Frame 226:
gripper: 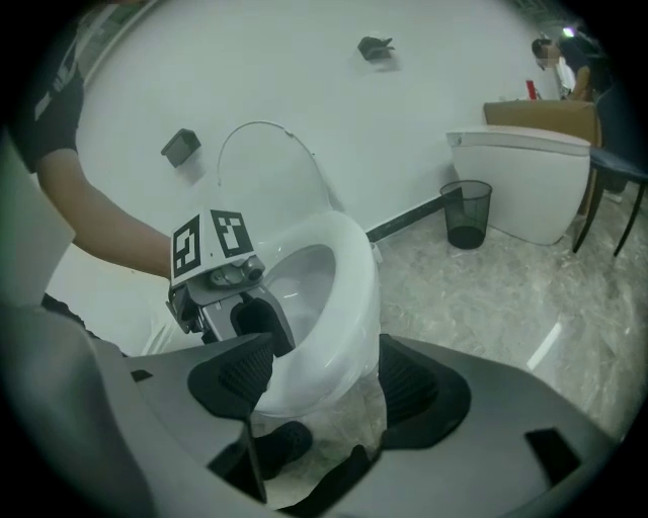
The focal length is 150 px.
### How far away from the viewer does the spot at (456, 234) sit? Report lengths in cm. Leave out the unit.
59.0

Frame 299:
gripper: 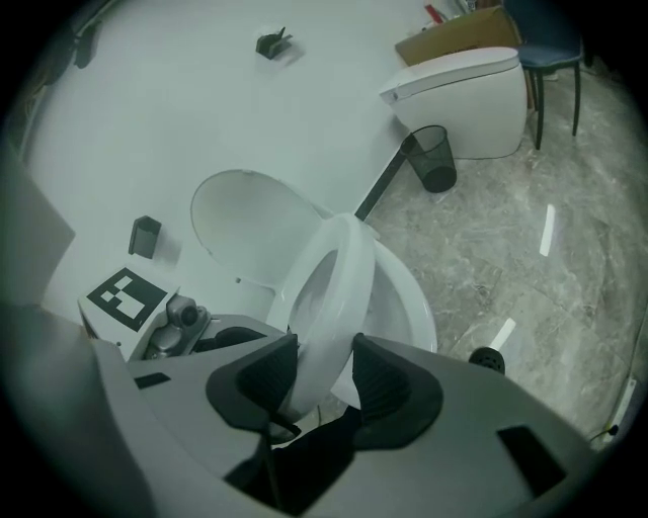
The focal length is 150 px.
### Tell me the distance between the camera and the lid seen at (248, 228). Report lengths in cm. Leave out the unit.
45.2

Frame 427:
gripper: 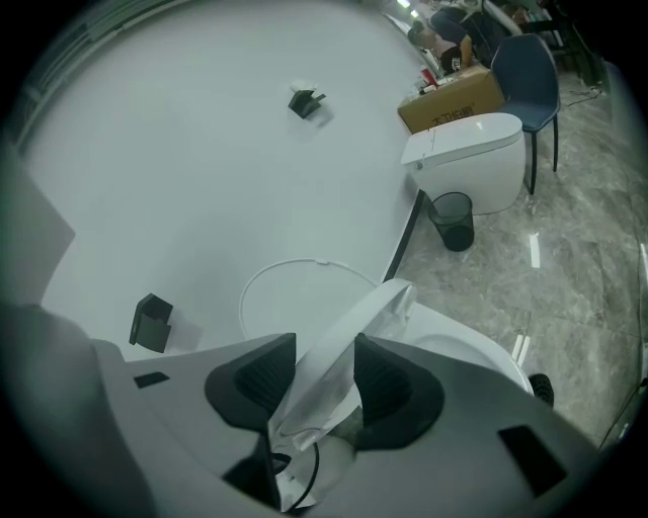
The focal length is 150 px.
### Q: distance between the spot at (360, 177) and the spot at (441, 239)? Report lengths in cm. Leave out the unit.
63.9

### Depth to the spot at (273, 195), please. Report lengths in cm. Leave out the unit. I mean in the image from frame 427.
55.2

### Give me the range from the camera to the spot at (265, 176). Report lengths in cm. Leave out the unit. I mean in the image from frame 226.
44.2

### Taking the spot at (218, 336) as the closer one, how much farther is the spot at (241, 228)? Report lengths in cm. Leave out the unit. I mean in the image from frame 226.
5.8

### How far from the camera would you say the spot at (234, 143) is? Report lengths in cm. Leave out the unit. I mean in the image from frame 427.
44.3

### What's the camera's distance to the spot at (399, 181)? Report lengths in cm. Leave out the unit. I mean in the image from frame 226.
76.8

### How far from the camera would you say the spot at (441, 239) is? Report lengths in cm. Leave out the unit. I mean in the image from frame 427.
82.8

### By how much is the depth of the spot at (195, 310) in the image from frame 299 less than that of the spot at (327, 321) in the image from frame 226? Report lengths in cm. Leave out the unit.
4.9

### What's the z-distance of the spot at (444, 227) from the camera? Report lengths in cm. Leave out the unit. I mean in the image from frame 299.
56.4

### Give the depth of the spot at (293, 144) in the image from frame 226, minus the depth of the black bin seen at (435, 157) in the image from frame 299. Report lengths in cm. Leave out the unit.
-7.3

